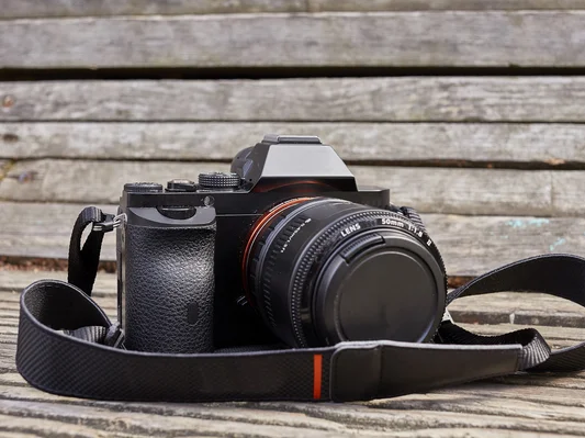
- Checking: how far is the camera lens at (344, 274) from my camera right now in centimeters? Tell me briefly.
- 43.5cm, roughly.
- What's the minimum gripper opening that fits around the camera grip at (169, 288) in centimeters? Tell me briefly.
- That'd be about 3.7cm.
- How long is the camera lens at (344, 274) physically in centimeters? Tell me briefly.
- I'd put the camera lens at (344, 274) at 8.0cm.
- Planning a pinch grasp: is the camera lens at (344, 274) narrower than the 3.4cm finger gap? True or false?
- false
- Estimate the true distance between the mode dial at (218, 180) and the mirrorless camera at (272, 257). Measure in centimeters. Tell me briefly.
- The distance is about 5.9cm.
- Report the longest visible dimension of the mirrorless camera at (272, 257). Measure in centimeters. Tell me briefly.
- It's about 13.3cm long.
